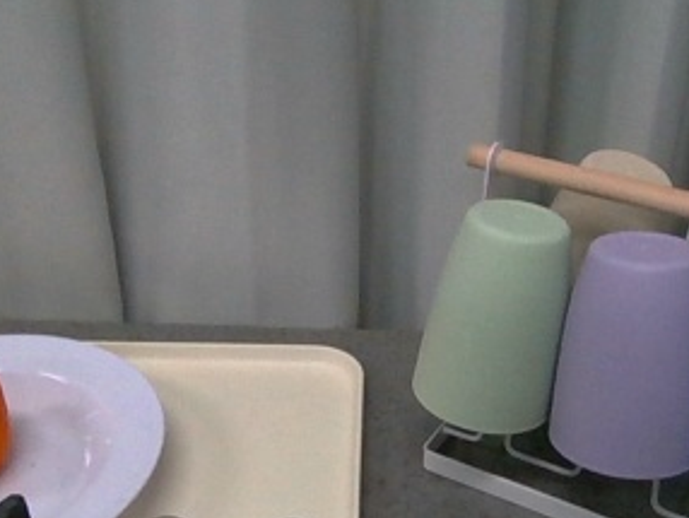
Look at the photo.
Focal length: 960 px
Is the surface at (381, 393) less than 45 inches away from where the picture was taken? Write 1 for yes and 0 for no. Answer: 1
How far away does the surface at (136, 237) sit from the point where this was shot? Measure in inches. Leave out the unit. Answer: 27
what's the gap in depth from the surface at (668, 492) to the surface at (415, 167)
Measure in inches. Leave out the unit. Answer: 6
